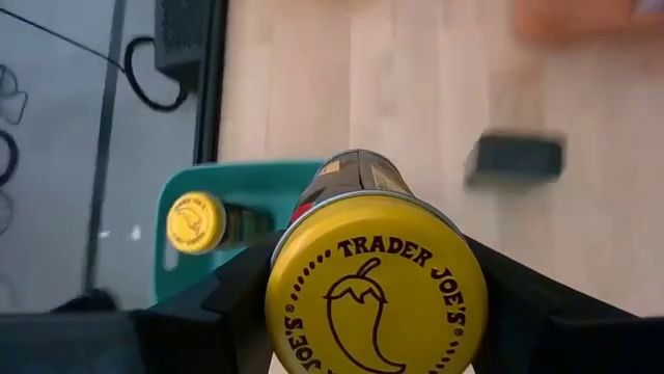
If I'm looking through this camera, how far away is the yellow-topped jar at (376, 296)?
about 6.8 cm
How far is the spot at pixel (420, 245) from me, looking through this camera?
about 6.6 cm
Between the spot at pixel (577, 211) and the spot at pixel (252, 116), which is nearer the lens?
the spot at pixel (577, 211)
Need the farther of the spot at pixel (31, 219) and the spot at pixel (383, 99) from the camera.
the spot at pixel (31, 219)
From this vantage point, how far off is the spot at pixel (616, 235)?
about 28.8 cm
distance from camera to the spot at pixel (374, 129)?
about 35.3 cm
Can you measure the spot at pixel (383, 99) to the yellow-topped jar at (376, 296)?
about 31.3 cm
